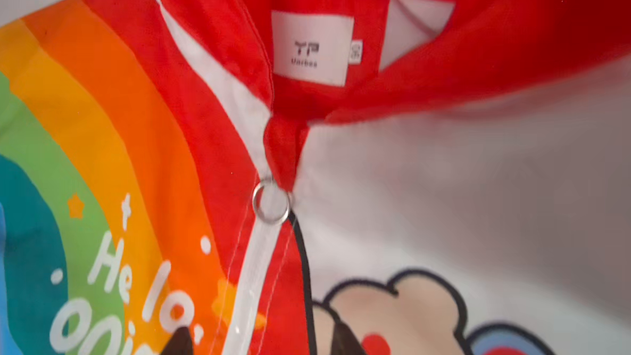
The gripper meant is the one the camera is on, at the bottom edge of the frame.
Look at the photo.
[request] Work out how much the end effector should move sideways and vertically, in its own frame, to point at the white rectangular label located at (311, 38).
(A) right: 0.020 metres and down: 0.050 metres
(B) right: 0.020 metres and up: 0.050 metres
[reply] B
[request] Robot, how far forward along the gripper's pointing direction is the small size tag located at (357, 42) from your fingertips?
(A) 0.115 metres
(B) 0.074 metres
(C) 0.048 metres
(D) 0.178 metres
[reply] A
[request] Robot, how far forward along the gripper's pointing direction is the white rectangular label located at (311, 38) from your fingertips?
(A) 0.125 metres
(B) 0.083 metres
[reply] A
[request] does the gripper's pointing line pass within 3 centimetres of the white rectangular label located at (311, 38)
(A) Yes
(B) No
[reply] B
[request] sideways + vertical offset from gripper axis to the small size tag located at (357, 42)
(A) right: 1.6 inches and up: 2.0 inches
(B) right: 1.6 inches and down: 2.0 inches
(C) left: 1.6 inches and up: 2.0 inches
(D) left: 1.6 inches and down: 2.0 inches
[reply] A
